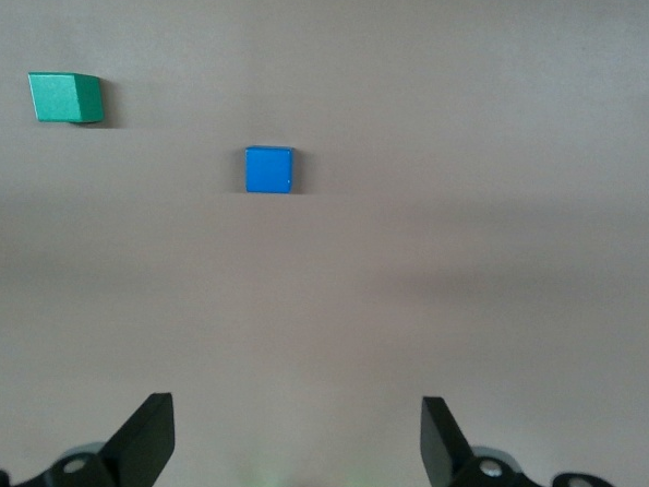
(1) farther from camera: point x=645, y=252 or point x=82, y=13?
Solution: point x=645, y=252
(2) Of the two, point x=430, y=197 and point x=108, y=483, which is closest to the camera?
Solution: point x=108, y=483
(3) how far away is point x=345, y=57 from point x=38, y=66
Solution: 35.3 cm
(4) Distance of point x=212, y=257 relative to point x=430, y=197?
Solution: 29.4 cm
(5) How far off is point x=345, y=57 from whoever took this picture?
Solution: 48.8 cm
